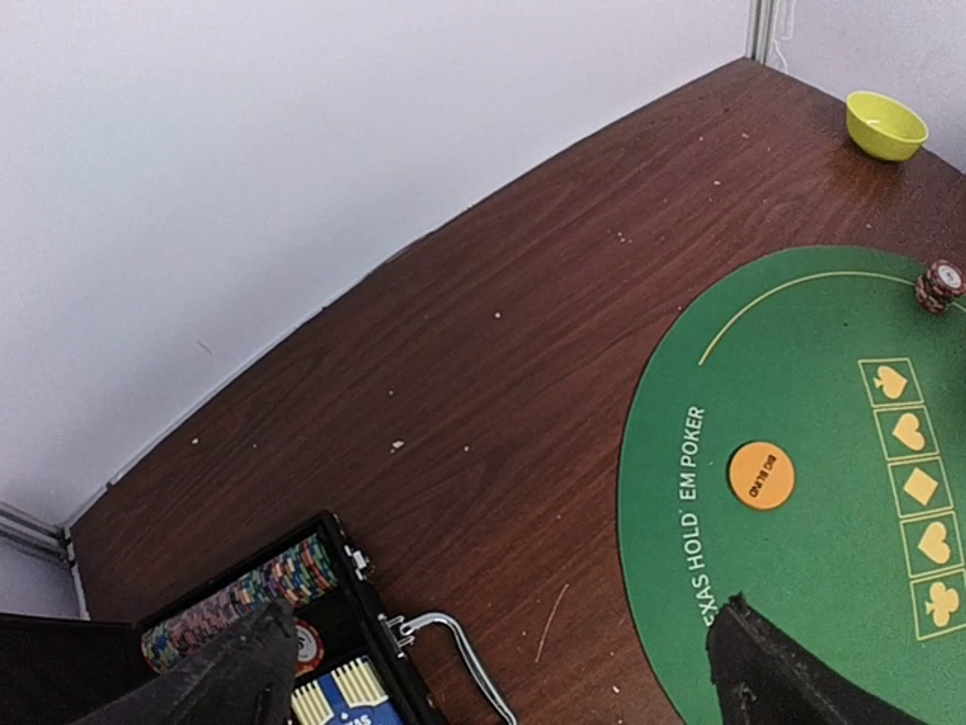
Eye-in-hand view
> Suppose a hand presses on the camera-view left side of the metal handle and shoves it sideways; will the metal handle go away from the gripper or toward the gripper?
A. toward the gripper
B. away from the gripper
A. toward the gripper
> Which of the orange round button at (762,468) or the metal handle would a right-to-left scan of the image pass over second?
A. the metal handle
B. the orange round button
A. the metal handle
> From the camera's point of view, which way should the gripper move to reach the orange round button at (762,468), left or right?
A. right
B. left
A. right
